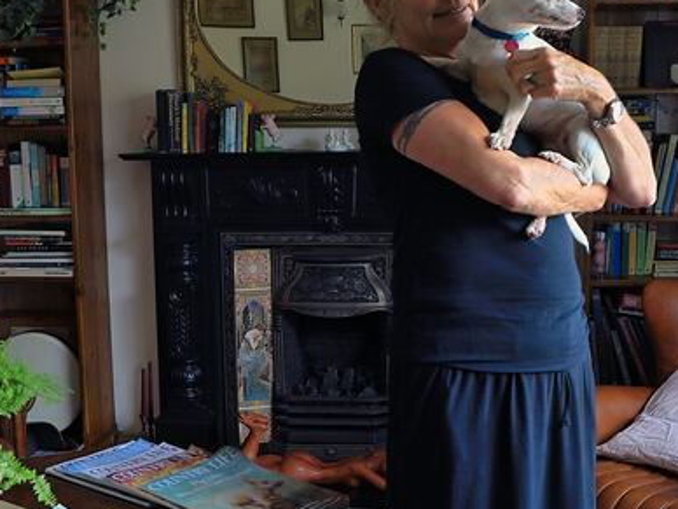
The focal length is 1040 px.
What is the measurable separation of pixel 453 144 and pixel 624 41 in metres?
2.50

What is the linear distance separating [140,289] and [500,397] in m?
2.78

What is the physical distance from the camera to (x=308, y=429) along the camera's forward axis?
383cm

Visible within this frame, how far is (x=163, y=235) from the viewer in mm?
3732

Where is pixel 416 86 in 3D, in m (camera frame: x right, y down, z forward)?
(0.10, -0.22, 1.36)

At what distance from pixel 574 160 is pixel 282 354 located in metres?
2.50

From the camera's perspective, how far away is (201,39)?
12.5 ft

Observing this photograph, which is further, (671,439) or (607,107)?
(671,439)

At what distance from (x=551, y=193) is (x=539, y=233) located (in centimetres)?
8

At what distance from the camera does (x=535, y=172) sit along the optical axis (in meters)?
1.33

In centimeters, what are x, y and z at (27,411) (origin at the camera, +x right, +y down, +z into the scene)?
(-101, 51, 328)

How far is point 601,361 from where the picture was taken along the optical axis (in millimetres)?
3678

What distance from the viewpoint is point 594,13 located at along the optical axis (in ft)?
11.7

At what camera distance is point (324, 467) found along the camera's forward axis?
11.9ft

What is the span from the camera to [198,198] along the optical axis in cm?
370

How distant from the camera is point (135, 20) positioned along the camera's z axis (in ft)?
12.6

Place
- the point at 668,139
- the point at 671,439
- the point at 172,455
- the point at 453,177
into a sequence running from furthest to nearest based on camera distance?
the point at 668,139, the point at 671,439, the point at 172,455, the point at 453,177

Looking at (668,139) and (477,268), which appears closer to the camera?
(477,268)

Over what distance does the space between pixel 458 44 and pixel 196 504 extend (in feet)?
2.77

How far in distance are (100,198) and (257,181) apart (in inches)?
25.8

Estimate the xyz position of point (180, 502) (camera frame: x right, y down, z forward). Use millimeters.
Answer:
(-263, 413, 1704)

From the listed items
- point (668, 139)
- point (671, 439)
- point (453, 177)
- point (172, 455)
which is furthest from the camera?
point (668, 139)

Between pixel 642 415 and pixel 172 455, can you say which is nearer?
pixel 172 455
